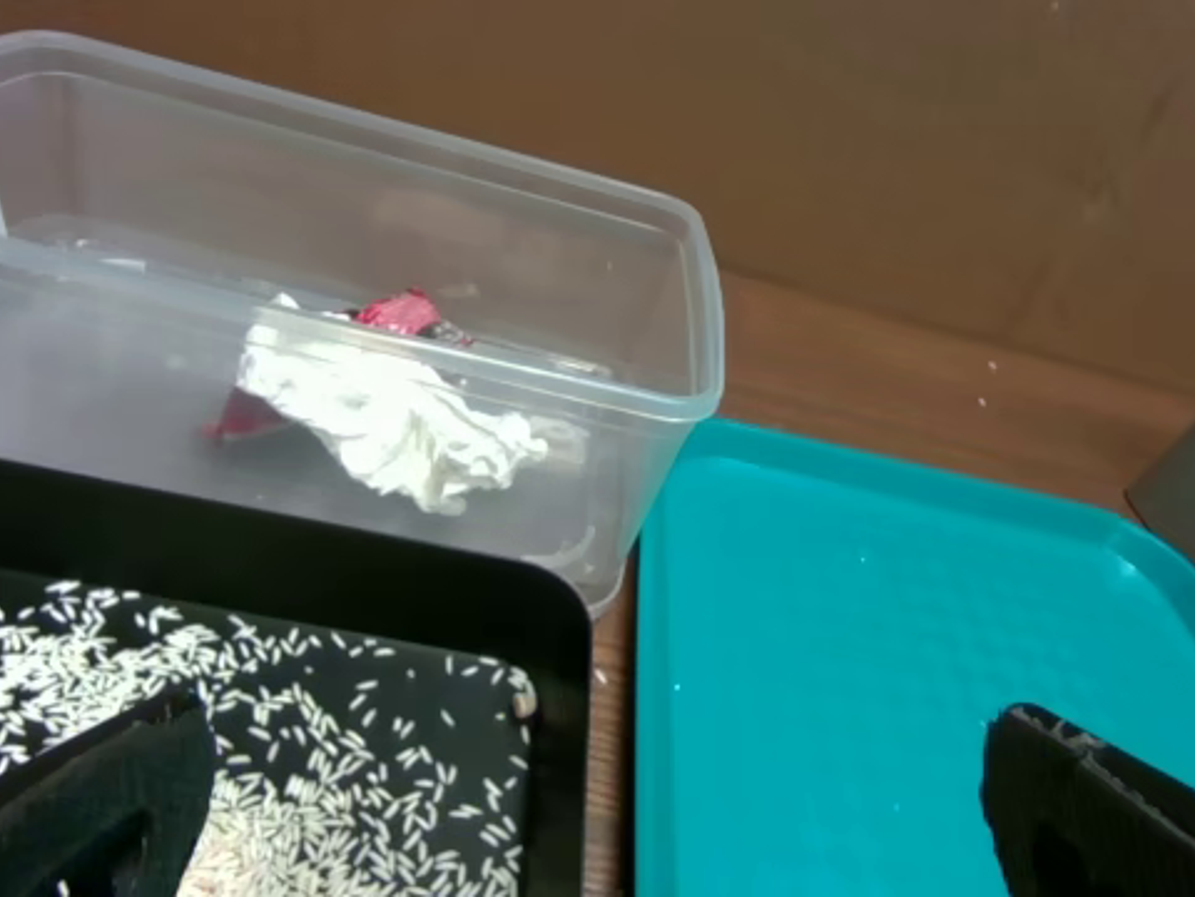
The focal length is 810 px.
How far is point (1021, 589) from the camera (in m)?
0.393
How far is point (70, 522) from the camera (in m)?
0.254
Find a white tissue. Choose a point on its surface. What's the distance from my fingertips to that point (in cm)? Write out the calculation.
Where the fingertips would meet: pixel (594, 736), depth ~ 9.5 cm
White tissue: pixel (419, 447), depth ~ 27.1 cm
Ahead = object depth - fingertip depth = 27.1 - 9.5 = 17.6 cm
Right of the fingertips ~ -6.0 cm
Down from the fingertips ~ -3.5 cm
Total distance = sqrt(ahead**2 + right**2 + down**2) = sqrt(17.6**2 + (-6.0)**2 + (-3.5)**2) = 18.9 cm
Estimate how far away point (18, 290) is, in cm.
23.8
